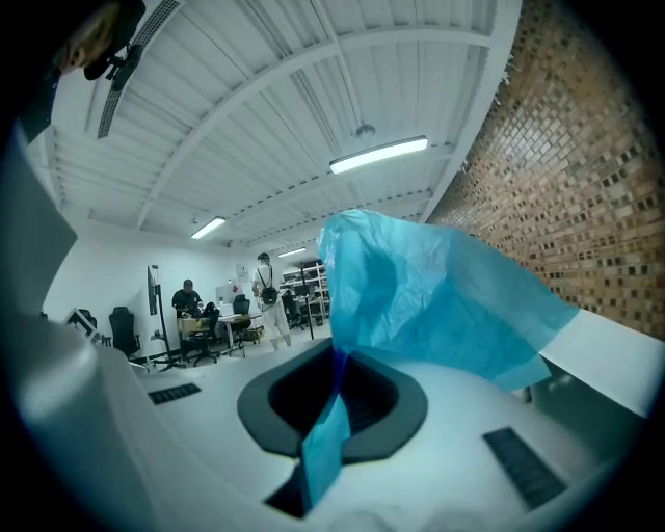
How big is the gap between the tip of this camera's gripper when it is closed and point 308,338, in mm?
3613

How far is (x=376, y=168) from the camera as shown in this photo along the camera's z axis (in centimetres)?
224.8

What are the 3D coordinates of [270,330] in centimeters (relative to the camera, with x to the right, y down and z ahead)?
(-111.7, 120.1, 250.8)

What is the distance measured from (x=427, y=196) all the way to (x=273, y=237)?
425.5 cm

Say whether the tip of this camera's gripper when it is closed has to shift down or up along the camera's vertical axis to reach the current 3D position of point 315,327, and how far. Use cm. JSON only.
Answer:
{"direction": "down", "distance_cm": 174.3}

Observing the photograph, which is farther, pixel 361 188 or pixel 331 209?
pixel 331 209

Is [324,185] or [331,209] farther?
[331,209]

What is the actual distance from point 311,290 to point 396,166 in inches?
161.69

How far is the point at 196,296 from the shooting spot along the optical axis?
2596 millimetres

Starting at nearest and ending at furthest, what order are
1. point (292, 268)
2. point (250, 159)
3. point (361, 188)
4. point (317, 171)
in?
point (250, 159) < point (317, 171) < point (361, 188) < point (292, 268)

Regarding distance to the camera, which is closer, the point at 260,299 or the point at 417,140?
the point at 417,140

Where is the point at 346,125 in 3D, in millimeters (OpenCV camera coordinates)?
(147, -1634, 1491)

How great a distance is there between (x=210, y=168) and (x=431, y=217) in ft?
14.775

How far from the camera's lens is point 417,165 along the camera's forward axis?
226.1 centimetres

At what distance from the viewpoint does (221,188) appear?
82.81 inches

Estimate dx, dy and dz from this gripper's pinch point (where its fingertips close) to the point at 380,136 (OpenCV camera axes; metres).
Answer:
(0.622, -1.717, 1.571)

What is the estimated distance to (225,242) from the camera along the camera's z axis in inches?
158.37

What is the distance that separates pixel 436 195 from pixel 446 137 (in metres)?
1.355

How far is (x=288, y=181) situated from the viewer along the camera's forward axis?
7.816 feet

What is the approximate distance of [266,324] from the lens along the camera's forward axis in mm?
2510

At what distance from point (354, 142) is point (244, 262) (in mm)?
4395

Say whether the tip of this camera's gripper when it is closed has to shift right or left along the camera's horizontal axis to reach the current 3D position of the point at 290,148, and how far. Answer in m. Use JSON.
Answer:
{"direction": "left", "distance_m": 0.560}

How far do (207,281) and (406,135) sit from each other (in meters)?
4.993

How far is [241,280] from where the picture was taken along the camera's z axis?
424.2cm

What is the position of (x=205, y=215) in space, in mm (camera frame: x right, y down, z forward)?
(-2721, -999, 2666)

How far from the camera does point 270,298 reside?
250.8 cm

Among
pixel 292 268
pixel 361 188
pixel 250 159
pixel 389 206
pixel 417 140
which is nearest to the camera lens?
pixel 417 140
